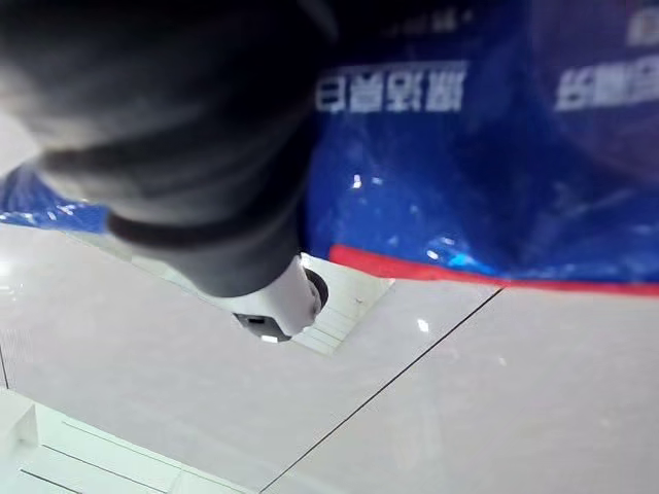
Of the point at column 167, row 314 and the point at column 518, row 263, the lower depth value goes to the point at column 518, row 263.
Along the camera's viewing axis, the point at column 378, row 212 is 80 mm out.
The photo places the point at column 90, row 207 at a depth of 136 mm.
